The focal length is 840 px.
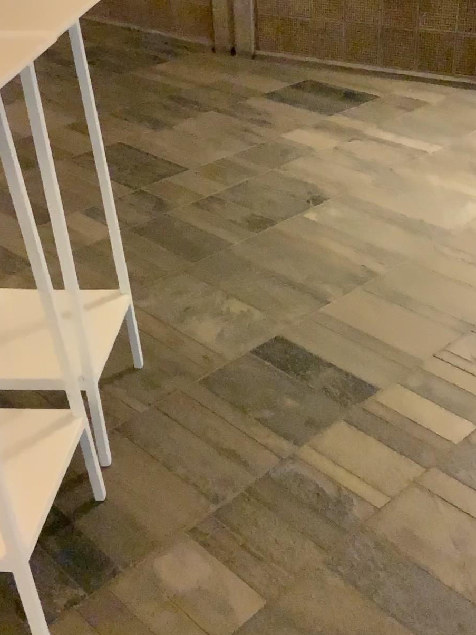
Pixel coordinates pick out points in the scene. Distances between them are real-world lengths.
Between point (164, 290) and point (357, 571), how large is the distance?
146cm

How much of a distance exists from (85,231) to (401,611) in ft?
6.56

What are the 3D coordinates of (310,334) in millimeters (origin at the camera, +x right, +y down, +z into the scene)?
(245, 55, 2834)

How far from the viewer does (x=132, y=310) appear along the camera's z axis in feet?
9.81

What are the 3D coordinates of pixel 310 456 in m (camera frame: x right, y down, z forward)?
(0.20, 0.38, 2.33)

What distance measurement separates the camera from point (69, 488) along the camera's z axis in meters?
2.26

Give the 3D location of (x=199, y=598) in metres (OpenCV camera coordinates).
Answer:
(-0.09, 0.63, 1.94)

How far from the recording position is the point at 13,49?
62.8 inches

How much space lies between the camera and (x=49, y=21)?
69.3 inches

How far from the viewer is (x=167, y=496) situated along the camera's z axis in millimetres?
2226

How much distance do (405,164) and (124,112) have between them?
1.74 metres

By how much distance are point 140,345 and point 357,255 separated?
979 millimetres

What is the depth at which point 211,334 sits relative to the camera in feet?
9.41

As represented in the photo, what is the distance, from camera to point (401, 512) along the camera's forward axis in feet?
6.97

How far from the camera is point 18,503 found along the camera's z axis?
180 centimetres

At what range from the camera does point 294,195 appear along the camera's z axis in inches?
149

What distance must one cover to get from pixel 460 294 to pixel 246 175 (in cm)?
139
